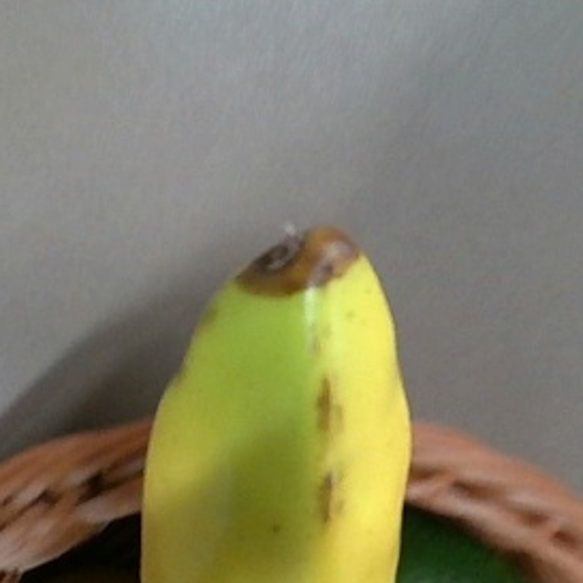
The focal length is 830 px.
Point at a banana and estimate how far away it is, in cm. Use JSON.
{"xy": [278, 447], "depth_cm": 11.0}
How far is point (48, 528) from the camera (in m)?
0.167
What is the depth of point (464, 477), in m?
0.166
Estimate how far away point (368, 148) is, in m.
0.216
